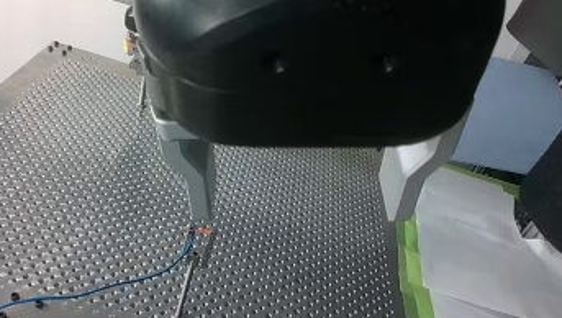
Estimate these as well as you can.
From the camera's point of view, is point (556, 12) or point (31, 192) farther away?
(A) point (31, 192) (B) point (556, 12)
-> (B)
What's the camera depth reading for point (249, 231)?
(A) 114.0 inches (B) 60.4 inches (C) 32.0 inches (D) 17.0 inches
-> (C)
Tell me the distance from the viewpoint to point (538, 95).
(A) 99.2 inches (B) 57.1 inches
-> (B)
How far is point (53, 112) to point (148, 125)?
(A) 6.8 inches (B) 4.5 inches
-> (A)
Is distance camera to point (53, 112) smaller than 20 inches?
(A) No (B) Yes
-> (A)
